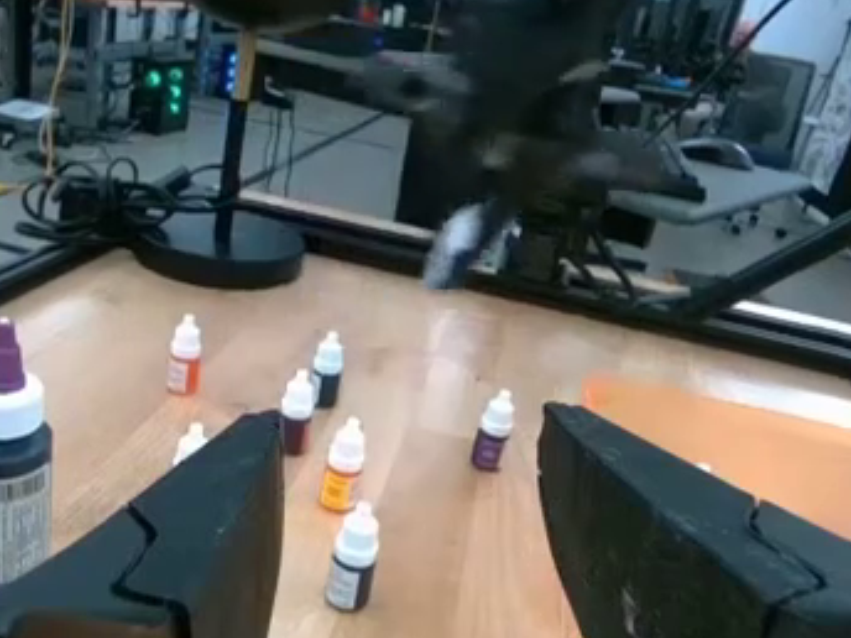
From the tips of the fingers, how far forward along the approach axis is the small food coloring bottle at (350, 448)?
~0.250 metres
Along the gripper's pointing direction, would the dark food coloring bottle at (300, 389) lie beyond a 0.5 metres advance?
no
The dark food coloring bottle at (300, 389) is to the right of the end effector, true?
no
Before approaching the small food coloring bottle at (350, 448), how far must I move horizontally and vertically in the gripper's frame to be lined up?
left 0.002 metres and down 0.155 metres
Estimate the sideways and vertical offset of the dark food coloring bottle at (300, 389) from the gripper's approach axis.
left 0.028 metres and down 0.145 metres
